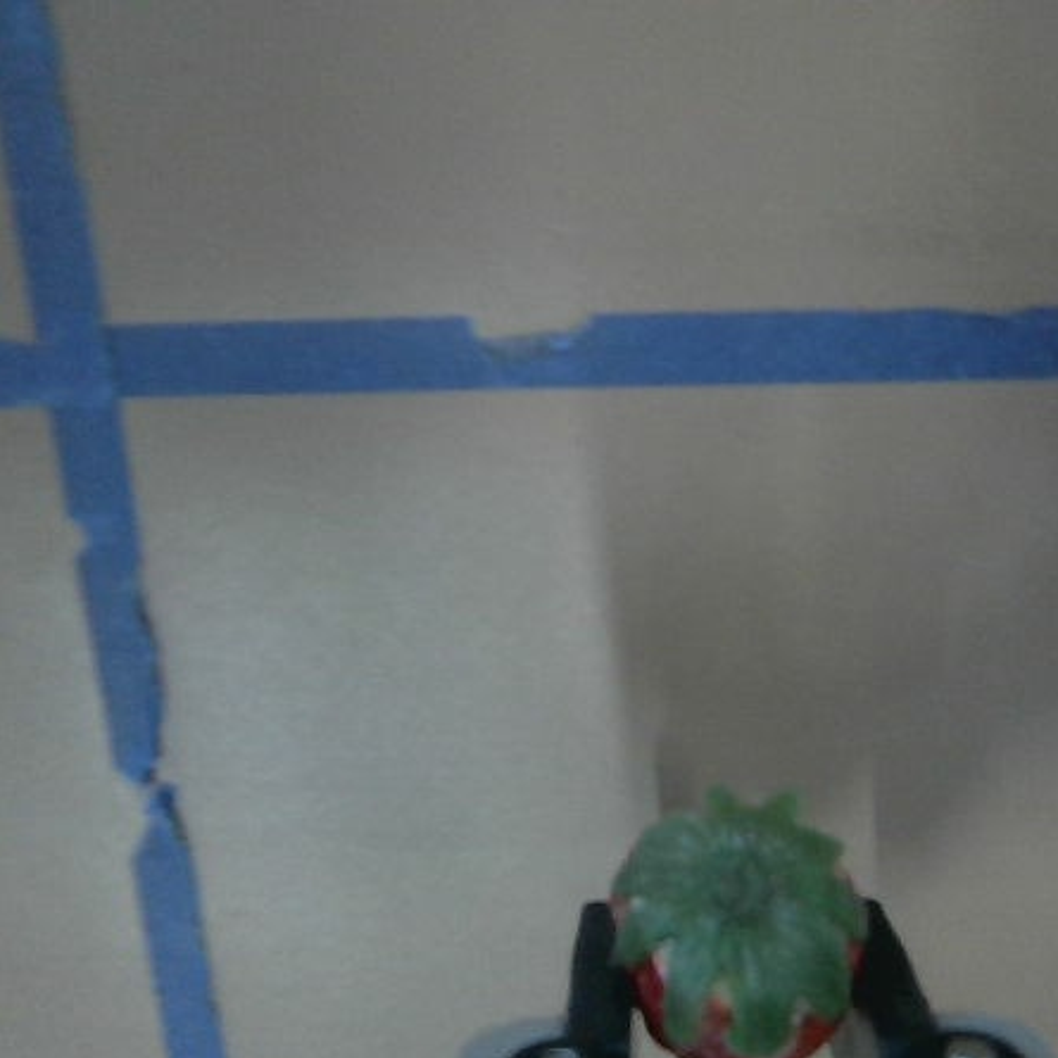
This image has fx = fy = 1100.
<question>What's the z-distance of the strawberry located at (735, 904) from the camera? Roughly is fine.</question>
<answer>0.13 m</answer>
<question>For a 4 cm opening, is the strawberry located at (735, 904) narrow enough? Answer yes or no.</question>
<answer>yes</answer>
